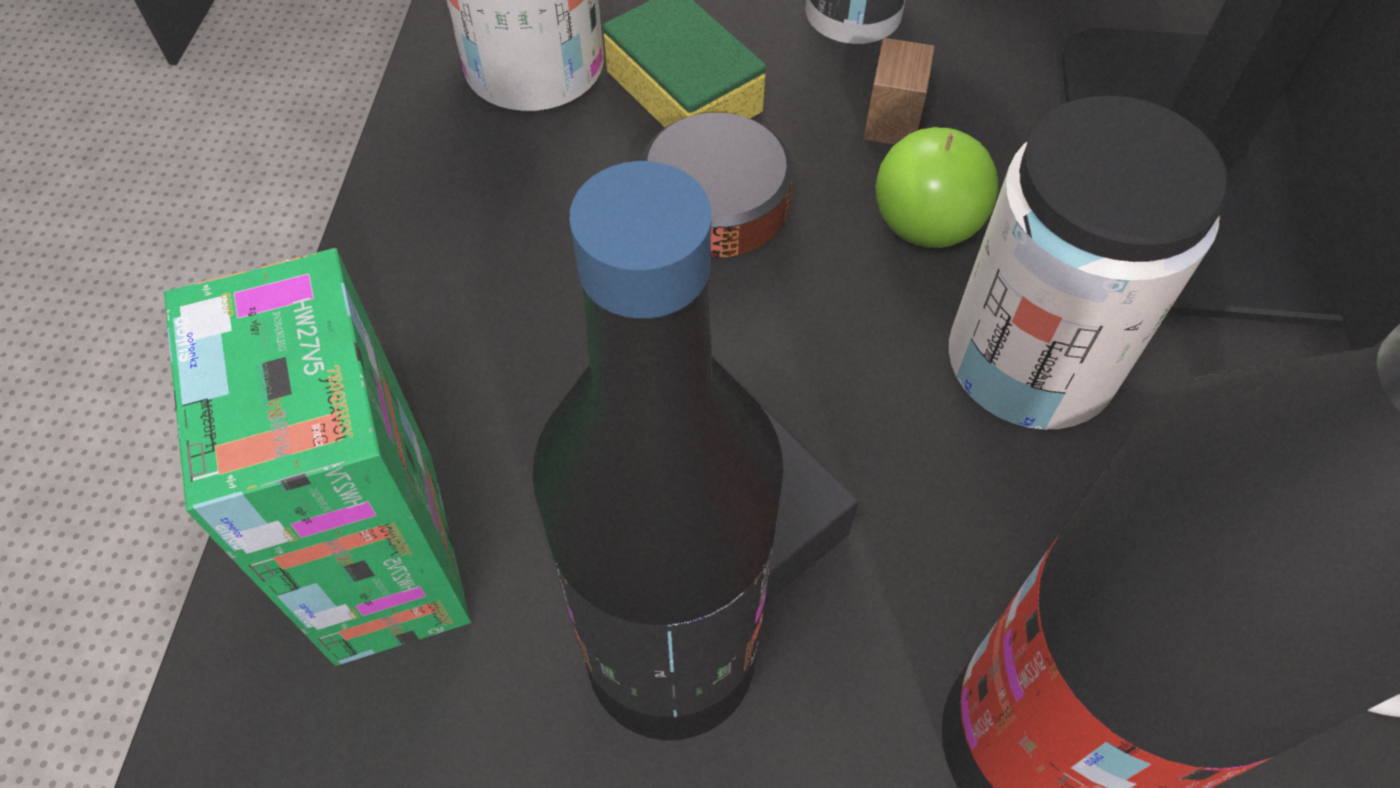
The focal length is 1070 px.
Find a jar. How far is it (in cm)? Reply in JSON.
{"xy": [1084, 258], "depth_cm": 43.3}
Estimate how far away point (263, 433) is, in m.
0.353
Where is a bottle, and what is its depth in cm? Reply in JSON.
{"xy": [657, 467], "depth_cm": 28.0}
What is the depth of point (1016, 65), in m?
0.682
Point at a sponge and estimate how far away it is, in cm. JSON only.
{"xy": [682, 62], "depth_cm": 62.9}
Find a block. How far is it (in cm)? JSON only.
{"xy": [898, 90], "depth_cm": 61.0}
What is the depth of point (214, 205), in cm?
171.9
